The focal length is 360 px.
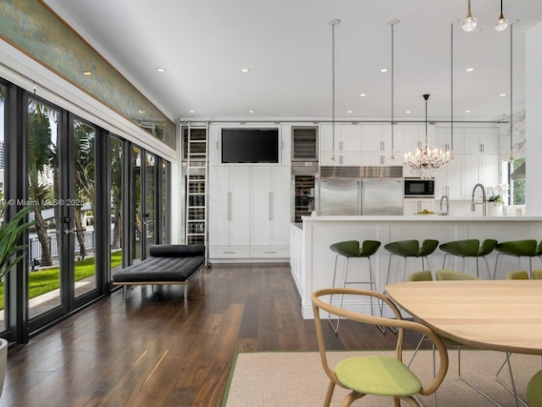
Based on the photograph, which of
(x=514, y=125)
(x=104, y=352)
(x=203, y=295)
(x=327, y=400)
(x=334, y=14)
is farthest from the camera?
(x=514, y=125)

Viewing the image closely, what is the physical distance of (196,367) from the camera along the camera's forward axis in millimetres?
2606

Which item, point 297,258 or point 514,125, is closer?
point 297,258

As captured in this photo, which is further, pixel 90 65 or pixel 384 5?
pixel 90 65

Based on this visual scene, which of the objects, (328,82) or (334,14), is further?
(328,82)

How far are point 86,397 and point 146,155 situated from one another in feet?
14.7

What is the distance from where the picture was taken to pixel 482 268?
12.9ft

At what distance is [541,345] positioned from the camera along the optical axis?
1.21 m

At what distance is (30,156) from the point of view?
3.19m

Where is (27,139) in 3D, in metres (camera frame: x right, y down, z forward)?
(-2.16, -0.56, 3.12)

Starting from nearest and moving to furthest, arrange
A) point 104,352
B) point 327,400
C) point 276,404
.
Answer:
point 327,400 < point 276,404 < point 104,352

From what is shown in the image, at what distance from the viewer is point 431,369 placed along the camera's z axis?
2546 mm

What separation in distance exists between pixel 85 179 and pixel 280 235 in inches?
159

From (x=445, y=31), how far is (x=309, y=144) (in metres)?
3.78

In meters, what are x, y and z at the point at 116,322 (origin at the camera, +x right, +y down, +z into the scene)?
(-1.58, 1.22, 3.61)

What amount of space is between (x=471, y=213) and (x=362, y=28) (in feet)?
17.6

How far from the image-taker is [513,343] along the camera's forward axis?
1221 mm

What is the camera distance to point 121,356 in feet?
9.19

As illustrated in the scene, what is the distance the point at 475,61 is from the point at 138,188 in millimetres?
5164

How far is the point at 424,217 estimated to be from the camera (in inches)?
149

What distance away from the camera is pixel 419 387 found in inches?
56.1

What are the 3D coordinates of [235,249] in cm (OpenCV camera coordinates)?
(-73, 94, 728)

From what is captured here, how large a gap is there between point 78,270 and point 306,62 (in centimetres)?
377
